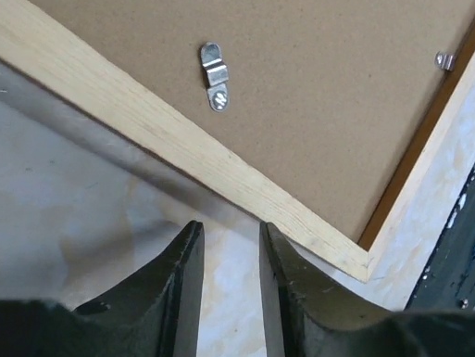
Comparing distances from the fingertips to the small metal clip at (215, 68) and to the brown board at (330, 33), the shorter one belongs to the small metal clip.
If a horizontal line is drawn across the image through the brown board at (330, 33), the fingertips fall below it.
